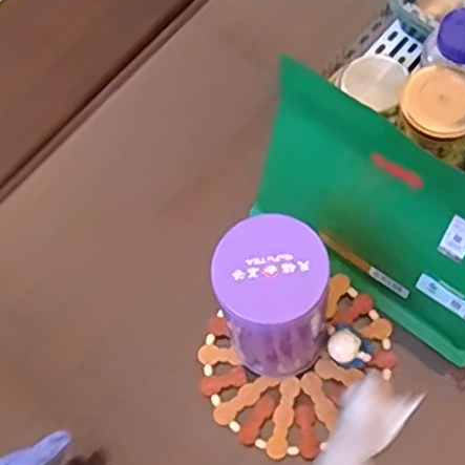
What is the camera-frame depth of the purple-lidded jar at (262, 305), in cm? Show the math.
Edges: (271, 213), (272, 378)
Actual span across the line of sight ~ 12.7 cm
Span in the image = sqrt((272 - 271)**2 + (378 - 213)**2) = 165 px
Focal length ~ 720 px
Depth = focal length * actual span / span in the image = 720 * 12.7 / 165 = 55.4 cm
